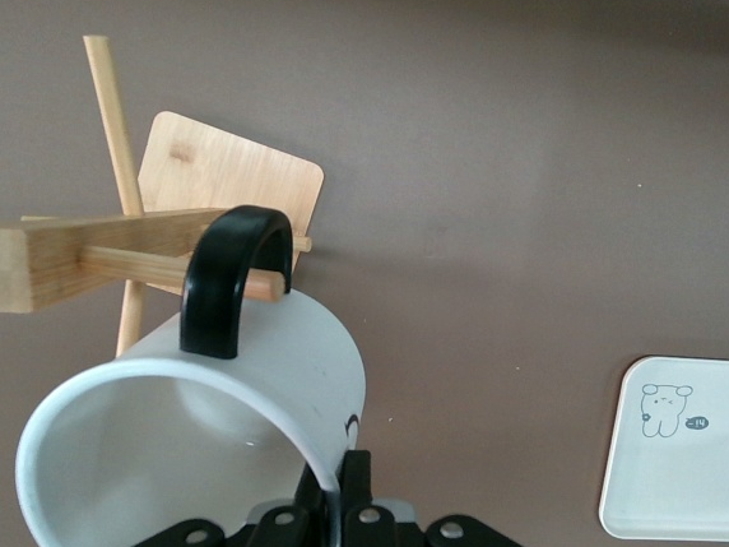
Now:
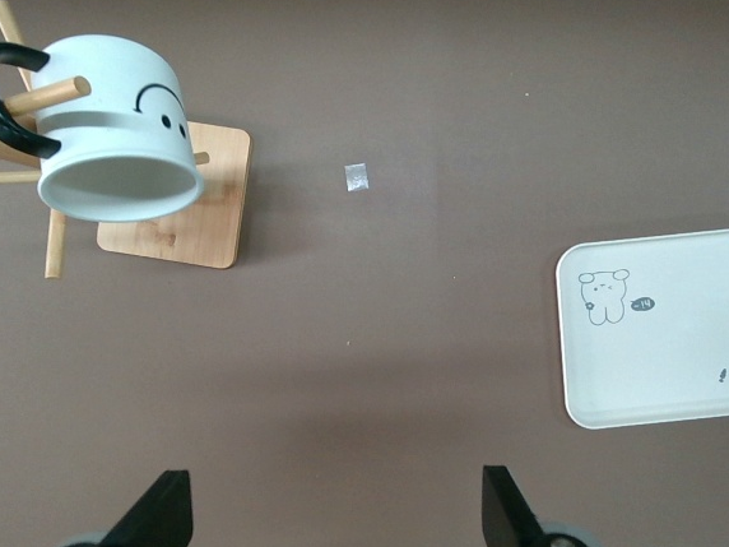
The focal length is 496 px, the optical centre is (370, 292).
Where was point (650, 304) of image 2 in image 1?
[704, 423]
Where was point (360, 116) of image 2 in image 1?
[455, 172]
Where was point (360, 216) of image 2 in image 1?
[432, 285]
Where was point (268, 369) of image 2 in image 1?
hidden
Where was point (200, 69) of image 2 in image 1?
[277, 75]
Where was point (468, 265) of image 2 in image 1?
[535, 357]
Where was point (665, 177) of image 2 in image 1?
out of view
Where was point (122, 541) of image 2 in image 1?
on the gripper
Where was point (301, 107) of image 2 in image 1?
[390, 148]
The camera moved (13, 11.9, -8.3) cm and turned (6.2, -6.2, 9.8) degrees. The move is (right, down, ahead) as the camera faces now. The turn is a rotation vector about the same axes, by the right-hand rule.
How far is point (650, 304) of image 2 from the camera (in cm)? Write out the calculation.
Match in image 1: (704, 423)
Lens distortion: small
With the camera's turn undone = (704, 423) rotated by (-6.2, 6.2, -9.8) degrees = (826, 425)
Shift in x = 826 − 650 = 176 px
Pixels from centre = 826 − 370 = 456 px
Depth = (focal length × move right − pixels from centre × move ahead) / shift = (496 × 13 − 456 × (-8.3)) / 176 = (6448 − (-3784.8)) / 176 = 10232.8 / 176 = 58.1 cm
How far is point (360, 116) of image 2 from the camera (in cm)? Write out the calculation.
Match in image 1: (455, 172)
Lens distortion: small
With the camera's turn undone = (455, 172) rotated by (-6.2, 6.2, -9.8) degrees = (491, 208)
Shift in x = 491 − 360 = 131 px
Pixels from centre = 491 − 370 = 121 px
Depth = (focal length × move right − pixels from centre × move ahead) / shift = (496 × 13 − 121 × (-8.3)) / 131 = (6448 − (-1004.3)) / 131 = 7452.3 / 131 = 56.9 cm
